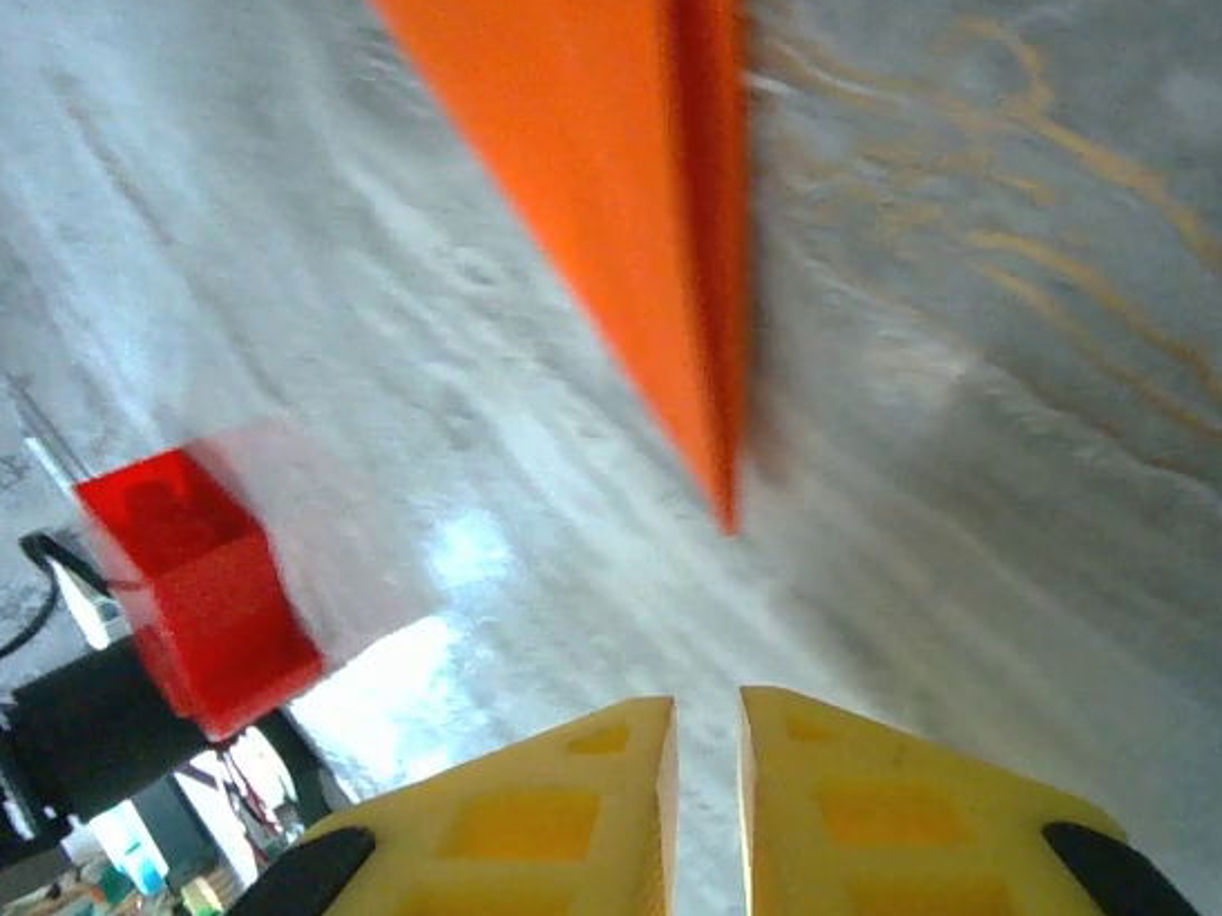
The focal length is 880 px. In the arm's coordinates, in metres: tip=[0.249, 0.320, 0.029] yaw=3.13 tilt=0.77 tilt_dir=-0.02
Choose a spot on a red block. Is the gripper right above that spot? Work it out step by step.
Red block: at (195, 581)
Going straight down, the gripper lands at: (795, 663)
Error right in the picture ~ -0.187 m
Error up in the picture ~ -0.069 m (as if seen from straight overhead; perspective puts the point's pixel above the landing spot)
Picture right, in the arm's axes = (cos(yaw), sin(yaw)) = (cos(3.13), sin(3.13)) = (-1.000, 0.012)
Picture up, in the arm's axes = (-sin(yaw), cos(yaw)) = (-0.012, -1.000)
Move = error right * picture right + error up * picture up = -0.187 * (-1.000, 0.012) + (-0.069) * (-0.012, -1.000) = (0.188, 0.067) m
Target = tip + move = (0.249, 0.320) + (0.188, 0.067) = (0.437, 0.387) m
Length of the move = sqrt(0.188**2 + 0.067**2) = 0.200 m
Lined up (within 0.02 m)? 0.200 >= 0.02, so no
